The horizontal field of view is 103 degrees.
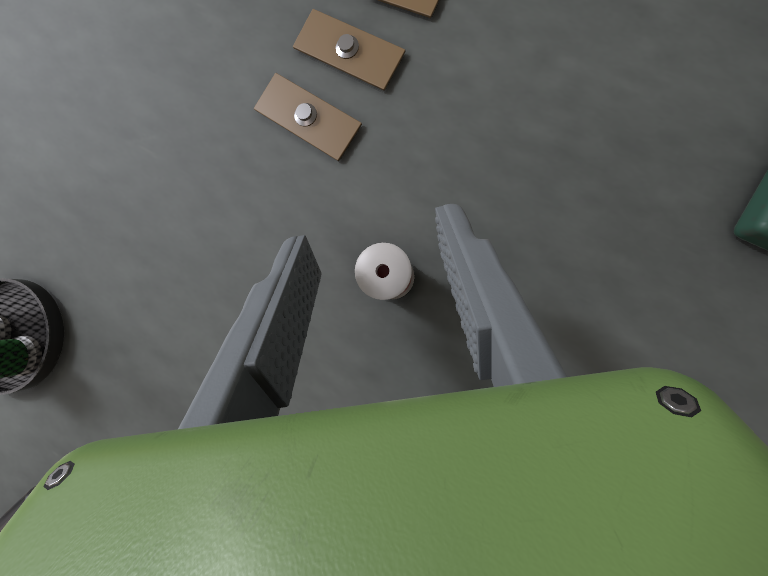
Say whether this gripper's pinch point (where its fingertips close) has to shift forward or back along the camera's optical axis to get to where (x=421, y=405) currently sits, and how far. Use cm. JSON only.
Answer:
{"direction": "back", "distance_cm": 9.7}

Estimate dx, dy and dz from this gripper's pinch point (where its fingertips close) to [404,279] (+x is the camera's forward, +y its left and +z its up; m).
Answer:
(0.003, -0.014, -0.022)

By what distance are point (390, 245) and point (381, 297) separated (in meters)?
0.03

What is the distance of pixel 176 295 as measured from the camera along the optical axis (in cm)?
21.0

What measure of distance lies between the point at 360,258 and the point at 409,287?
4.6 cm

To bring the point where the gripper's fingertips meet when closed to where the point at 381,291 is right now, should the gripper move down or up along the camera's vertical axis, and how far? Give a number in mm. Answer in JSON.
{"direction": "down", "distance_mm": 27}

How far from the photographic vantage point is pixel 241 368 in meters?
0.08

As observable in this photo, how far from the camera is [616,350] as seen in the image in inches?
6.80

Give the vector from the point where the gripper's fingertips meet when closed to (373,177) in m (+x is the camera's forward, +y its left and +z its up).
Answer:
(0.051, 0.002, 0.045)

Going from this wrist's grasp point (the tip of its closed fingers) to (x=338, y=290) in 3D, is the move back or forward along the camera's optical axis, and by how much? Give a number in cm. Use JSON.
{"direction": "forward", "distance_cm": 5.1}

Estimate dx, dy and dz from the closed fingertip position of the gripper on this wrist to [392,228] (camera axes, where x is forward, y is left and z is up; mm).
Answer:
(48, -10, 12)

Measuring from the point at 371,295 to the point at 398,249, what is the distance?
0.085ft

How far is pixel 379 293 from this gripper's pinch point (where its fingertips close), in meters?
0.03

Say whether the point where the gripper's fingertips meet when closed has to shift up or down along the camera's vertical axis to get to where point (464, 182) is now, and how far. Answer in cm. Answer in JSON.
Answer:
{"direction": "up", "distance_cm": 3.9}

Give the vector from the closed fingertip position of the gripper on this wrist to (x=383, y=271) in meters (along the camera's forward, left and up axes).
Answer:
(0.010, -0.004, -0.017)

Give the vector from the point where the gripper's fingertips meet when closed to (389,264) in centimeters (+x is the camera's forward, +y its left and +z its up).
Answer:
(0.4, -0.7, -1.4)

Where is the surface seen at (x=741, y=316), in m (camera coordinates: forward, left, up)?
(0.165, -0.193, -0.015)

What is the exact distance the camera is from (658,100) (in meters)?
0.17

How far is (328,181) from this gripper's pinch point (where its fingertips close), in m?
0.08

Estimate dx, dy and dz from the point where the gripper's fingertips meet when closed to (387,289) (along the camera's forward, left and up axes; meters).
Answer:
(0.004, -0.006, -0.026)
